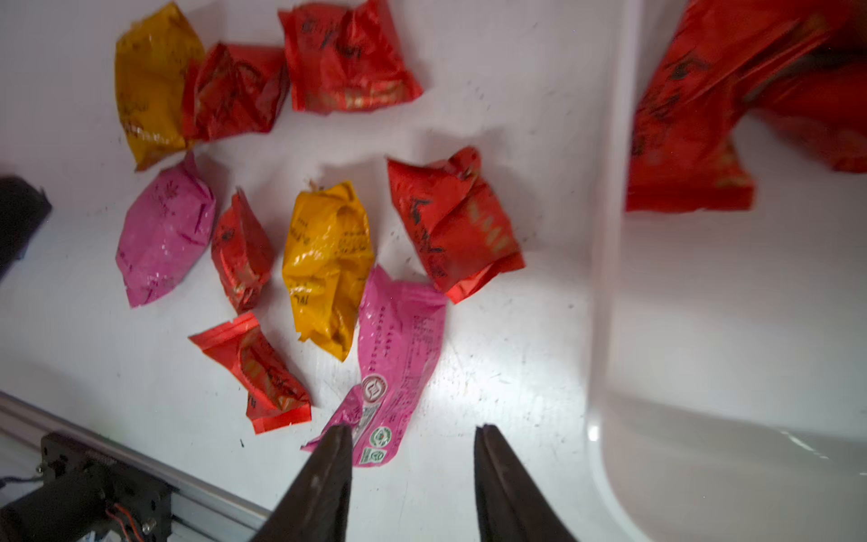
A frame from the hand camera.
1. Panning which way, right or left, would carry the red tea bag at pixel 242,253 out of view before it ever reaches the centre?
right
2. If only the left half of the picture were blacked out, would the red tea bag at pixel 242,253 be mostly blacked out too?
yes
